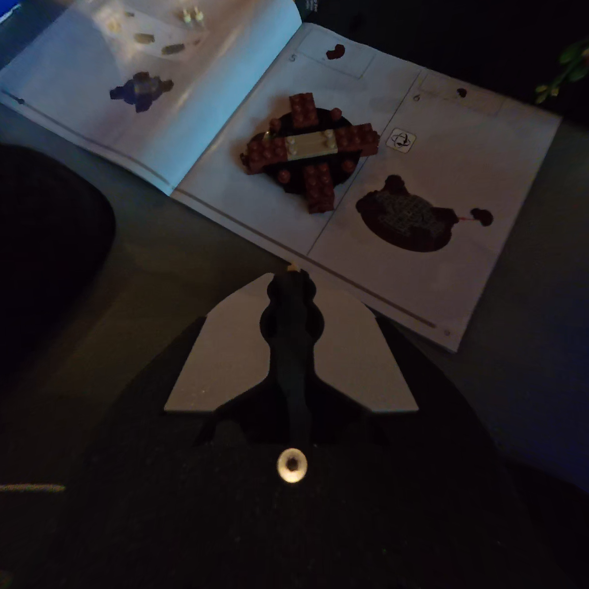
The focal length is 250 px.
How far into the scene is the round dark brick build seen at column 313, row 149, counting from the camera (cm)? Roughly is fine. Leave out the unit.
16
Who is nearer to the camera, pixel column 555, row 326 or pixel column 249, row 103?
pixel column 555, row 326
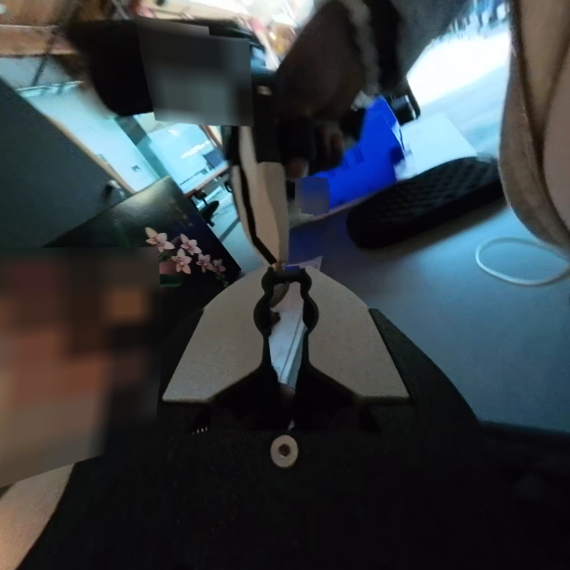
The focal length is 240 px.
How far into the scene is pixel column 272, row 379, counting from the camera (cm)? Roughly is fine. Leave out the unit.
21
Who is nearer to the camera, the blue bin seen at column 364, row 160 or the grey table seen at column 447, row 324?
grey table
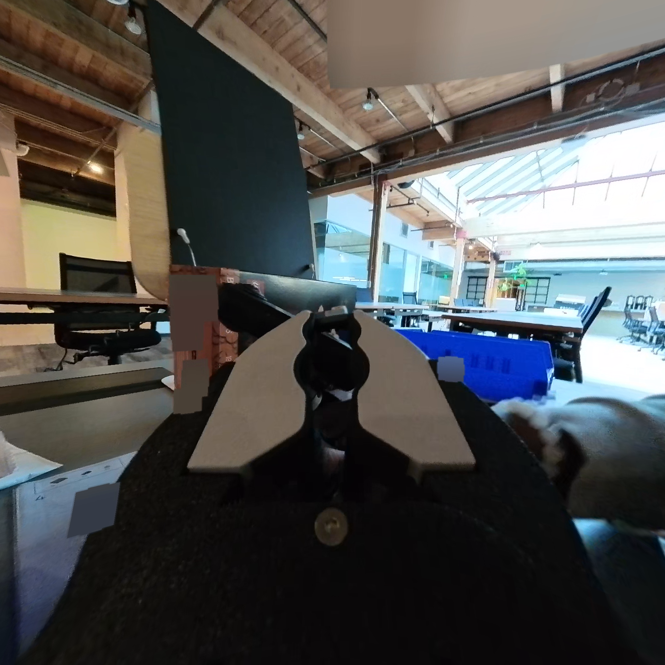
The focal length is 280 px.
How far into the scene is the blue bin seen at column 496, row 360, counting from the camera (cm)? Roughly is fine. Leave out the unit.
46
Who is nearer to the camera, pixel column 314, row 50 or pixel column 637, row 449?
pixel column 637, row 449
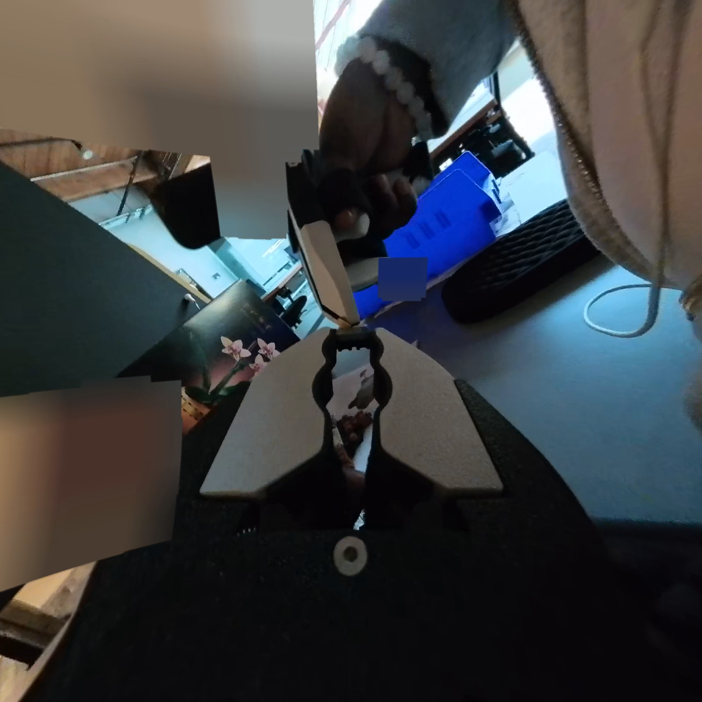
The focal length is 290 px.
How far into the scene is pixel column 593, row 87, counting from the camera (cm)? Roughly is fine. Leave out the unit.
8
Who is nearer to the camera, pixel column 540, row 353 or pixel column 225, row 450?
pixel column 225, row 450
